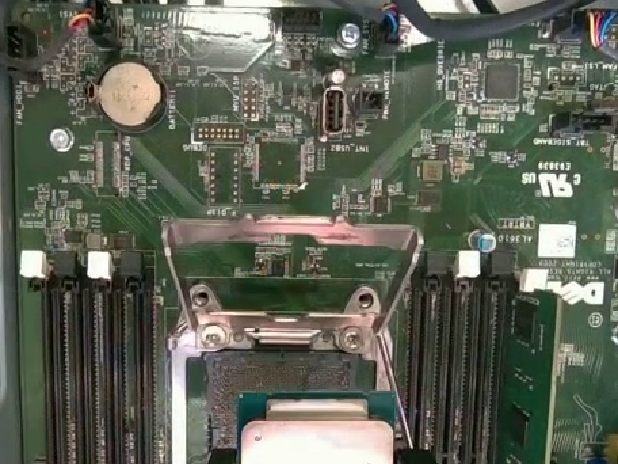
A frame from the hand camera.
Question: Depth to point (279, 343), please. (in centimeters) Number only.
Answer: 17.9

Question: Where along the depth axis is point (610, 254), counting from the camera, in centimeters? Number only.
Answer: 19.0

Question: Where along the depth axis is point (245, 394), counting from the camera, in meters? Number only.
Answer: 0.148

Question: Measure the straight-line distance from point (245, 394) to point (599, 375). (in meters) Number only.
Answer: 0.129

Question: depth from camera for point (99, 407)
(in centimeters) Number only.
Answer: 17.9

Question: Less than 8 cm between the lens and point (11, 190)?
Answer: no

